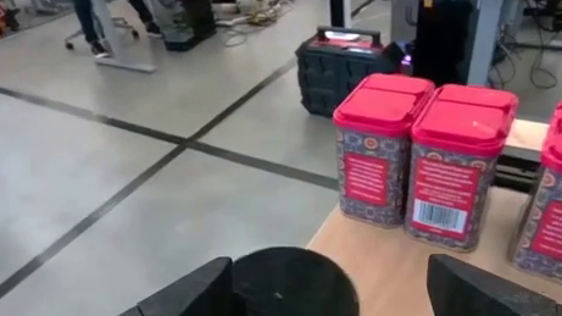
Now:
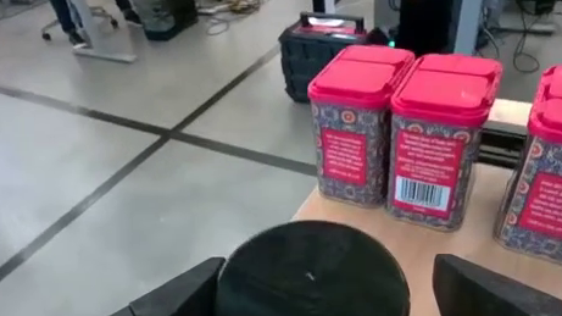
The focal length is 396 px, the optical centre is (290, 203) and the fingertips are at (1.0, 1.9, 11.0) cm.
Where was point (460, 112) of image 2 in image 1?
[477, 143]
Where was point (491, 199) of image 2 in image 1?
[506, 223]
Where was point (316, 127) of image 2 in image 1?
[339, 151]
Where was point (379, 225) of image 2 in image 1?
[397, 244]
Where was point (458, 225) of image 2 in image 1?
[474, 246]
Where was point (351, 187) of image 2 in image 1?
[372, 207]
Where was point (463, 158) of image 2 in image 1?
[479, 185]
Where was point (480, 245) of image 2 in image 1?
[495, 266]
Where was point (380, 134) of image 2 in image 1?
[401, 160]
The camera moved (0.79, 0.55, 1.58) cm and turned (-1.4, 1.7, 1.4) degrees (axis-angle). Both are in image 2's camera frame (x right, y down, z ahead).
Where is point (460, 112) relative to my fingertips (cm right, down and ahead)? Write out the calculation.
In image 1: (477, 143)
Lens distortion: small
Without the rotation = (477, 143) rotated by (1.4, -1.7, -1.4) degrees = (462, 130)
Disparity in y = 130 - 112 = 18 px
Pixels from centre = 130 - 203 = -73 px
Depth = (focal length * move down - pixels from centre * move ahead) / disparity = (396 * 0.55 - (-73) * 1.58) / 18 = (217.8 - (-115.34)) / 18 = 333.14 / 18 = 18.5 cm
Right of the camera = (x - centre x) * depth / focal length = (460 - 290) * 18.5 / 396 = 7.9 cm
Down from the camera = (y - centre y) * depth / focal length = (112 - 203) * 18.5 / 396 = -4.3 cm
Offset = (right, down, depth) - fingertips = (7.9, -4.3, 18.5) - (1.0, 1.9, 11.0) = (6.9, -6.2, 7.5) cm
Between the fingers? no
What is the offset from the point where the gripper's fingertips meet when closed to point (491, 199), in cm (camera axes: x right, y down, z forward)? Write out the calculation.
In image 1: (506, 223)
Lens distortion: small
Without the rotation = (506, 223) rotated by (1.4, -1.7, -1.4) degrees = (491, 208)
Disparity in y = 208 - 199 = 9 px, too small to triangulate
Estimated depth ~ 24.9 cm
Right of the camera ~ 12.8 cm
Down from the camera ~ -0.2 cm
Offset = (right, down, depth) - fingertips = (12.8, -0.2, 24.9) - (1.0, 1.9, 11.0) = (11.8, -2.1, 13.9) cm
Between the fingers? no
